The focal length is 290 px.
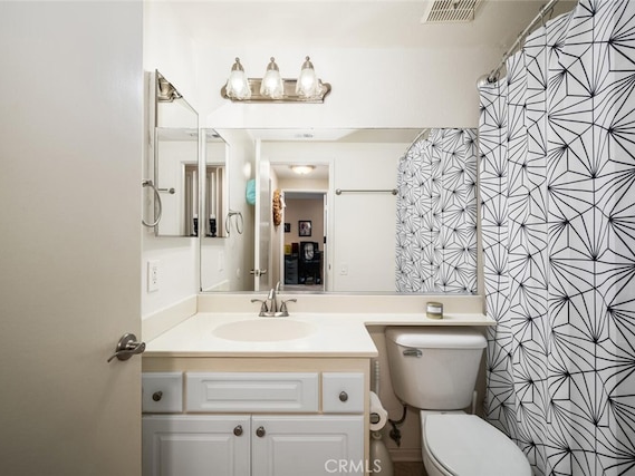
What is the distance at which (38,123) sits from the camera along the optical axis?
1.88 feet

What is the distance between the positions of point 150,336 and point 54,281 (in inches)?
23.3

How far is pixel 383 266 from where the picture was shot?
1.60 meters

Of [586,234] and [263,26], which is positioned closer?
[586,234]

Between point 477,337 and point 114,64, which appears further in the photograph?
point 477,337

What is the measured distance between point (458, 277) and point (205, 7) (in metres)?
1.82

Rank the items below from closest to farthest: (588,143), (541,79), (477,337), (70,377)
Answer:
(70,377), (588,143), (541,79), (477,337)

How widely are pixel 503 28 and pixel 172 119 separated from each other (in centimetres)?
166

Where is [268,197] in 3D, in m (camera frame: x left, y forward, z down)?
(0.28, 1.63, -0.23)

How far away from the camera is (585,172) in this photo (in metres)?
0.88

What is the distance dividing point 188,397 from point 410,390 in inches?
39.5

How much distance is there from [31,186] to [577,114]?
1.45m

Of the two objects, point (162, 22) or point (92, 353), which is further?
point (162, 22)

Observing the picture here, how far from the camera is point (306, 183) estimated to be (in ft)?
5.28

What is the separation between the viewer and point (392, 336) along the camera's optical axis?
1.46m

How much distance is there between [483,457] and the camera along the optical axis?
3.49ft

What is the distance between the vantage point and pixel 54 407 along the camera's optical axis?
611 mm

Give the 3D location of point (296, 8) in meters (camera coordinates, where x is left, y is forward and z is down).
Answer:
(0.10, 1.32, -1.06)

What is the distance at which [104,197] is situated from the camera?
2.36 feet

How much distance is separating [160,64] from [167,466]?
155 centimetres

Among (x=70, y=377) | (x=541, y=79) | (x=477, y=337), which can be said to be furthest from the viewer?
(x=477, y=337)

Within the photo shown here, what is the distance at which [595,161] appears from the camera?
849 mm

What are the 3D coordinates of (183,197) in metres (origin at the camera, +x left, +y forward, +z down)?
(0.62, 1.32, -0.19)
